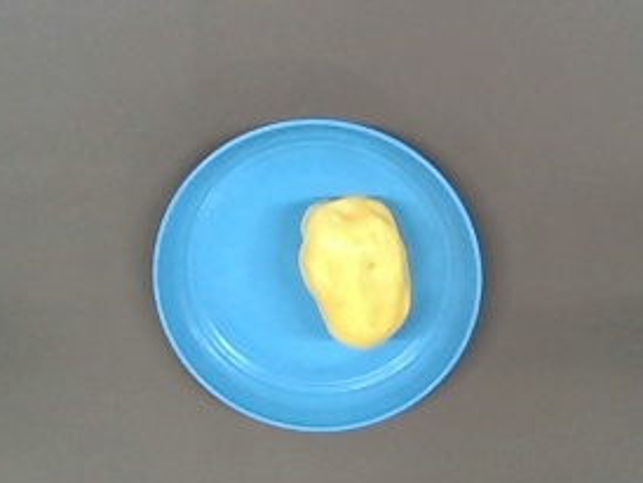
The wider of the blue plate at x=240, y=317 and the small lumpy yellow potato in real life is the blue plate.
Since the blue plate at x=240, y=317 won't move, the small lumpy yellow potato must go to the left in the image to meet it.
